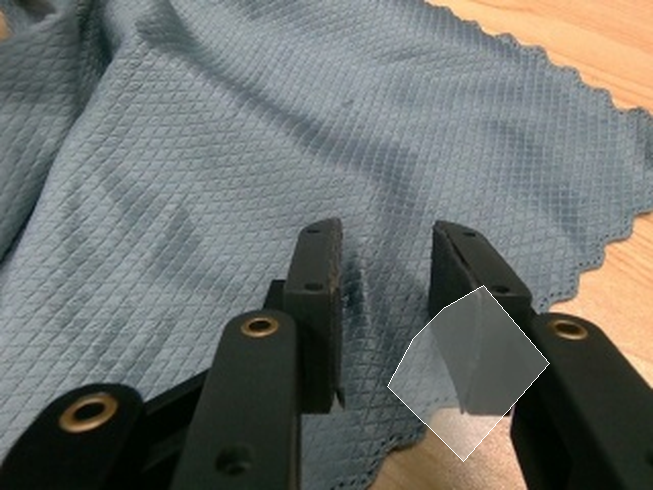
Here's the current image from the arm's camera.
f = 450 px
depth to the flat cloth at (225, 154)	0.112 m
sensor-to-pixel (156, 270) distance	0.097 m
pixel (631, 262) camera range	0.115 m
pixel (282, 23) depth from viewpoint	0.165 m
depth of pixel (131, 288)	0.093 m
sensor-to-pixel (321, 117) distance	0.136 m
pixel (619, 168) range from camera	0.131 m
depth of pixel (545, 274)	0.113 m
